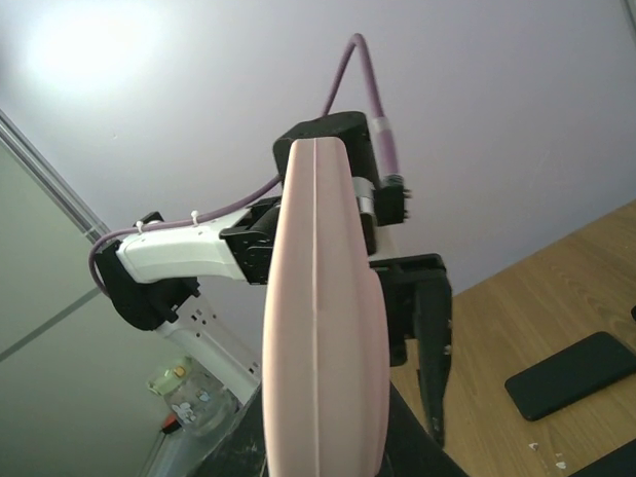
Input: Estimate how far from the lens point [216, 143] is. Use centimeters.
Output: about 75.4 centimeters
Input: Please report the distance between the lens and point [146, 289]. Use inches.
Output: about 19.1 inches
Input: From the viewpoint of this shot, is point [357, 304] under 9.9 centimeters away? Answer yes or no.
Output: yes
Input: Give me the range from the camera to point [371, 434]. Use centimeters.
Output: about 6.0 centimeters
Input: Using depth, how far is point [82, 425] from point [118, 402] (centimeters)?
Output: about 13.4 centimeters
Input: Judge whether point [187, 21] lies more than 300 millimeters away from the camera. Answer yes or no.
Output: yes
